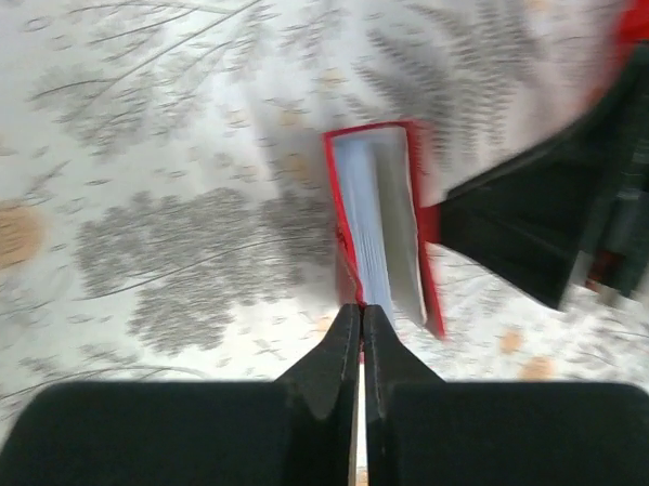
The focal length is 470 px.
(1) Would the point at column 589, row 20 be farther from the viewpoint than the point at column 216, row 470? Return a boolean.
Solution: True
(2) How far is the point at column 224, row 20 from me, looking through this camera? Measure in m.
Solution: 0.239
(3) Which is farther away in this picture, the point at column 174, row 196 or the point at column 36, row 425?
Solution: point at column 174, row 196
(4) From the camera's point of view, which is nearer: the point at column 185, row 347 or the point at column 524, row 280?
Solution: point at column 524, row 280
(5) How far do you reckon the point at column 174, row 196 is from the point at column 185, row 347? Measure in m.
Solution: 0.082
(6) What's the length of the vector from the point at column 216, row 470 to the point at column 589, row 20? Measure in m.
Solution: 0.355
